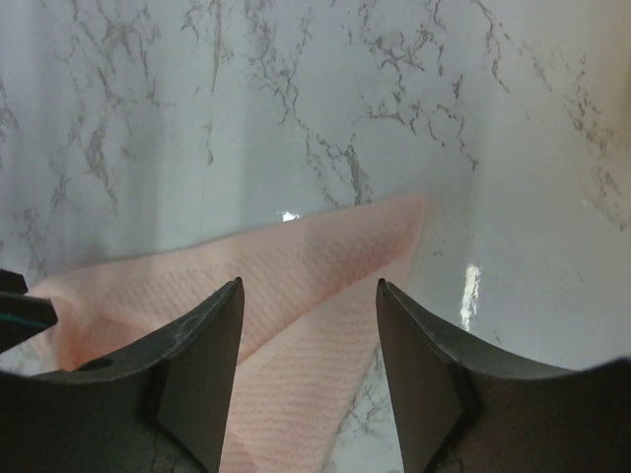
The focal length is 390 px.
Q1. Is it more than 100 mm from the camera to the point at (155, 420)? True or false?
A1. False

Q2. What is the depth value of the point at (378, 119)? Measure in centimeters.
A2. Roughly 17.4 cm

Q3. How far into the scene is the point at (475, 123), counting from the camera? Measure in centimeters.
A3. Roughly 16.3 cm

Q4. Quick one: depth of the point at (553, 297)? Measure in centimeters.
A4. Roughly 16.2 cm

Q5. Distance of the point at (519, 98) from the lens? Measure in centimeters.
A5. Roughly 15.8 cm

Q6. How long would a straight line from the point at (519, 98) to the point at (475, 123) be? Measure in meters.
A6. Roughly 0.019 m

